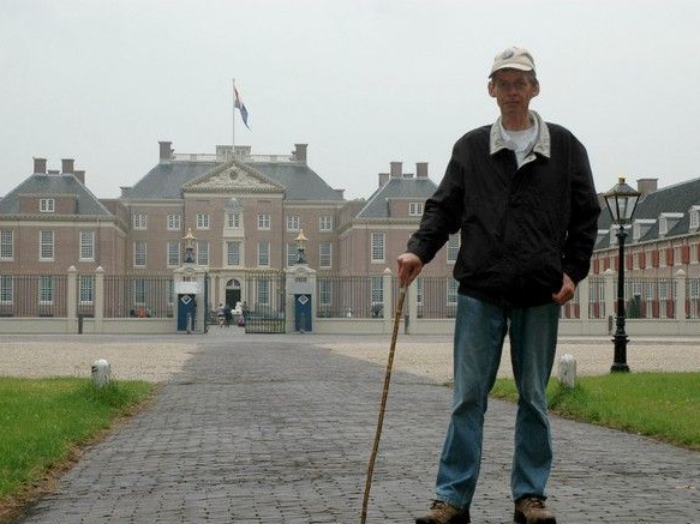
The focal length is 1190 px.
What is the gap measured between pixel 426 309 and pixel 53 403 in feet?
175

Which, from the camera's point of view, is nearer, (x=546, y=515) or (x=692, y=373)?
(x=546, y=515)

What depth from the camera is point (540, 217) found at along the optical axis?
16.7ft

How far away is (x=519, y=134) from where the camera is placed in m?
5.21

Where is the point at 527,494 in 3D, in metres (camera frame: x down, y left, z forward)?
(1.00, -0.76, 5.11)

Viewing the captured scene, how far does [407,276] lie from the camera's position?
517 cm

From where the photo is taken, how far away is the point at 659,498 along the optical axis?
5977mm

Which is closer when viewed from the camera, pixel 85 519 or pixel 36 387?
pixel 85 519

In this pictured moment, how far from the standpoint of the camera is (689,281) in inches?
2022

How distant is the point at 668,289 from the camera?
2332 inches

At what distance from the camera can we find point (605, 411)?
36.2 ft

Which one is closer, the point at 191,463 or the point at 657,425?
the point at 191,463

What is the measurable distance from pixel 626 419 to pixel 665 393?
2779mm

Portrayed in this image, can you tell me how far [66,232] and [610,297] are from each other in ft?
139

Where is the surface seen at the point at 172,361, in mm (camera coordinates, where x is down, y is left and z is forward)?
(1909, 3404, 22818)

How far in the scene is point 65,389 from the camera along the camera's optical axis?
1364 cm

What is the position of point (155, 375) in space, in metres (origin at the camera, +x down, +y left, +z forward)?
(1.75, 2.98, 18.24)

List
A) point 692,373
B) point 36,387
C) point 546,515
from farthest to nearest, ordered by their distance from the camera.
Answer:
point 692,373
point 36,387
point 546,515

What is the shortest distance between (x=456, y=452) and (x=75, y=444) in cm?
452

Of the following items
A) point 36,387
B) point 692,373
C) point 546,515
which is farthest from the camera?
point 692,373

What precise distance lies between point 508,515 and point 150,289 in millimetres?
74531

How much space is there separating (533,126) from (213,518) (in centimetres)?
230

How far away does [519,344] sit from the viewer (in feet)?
17.1
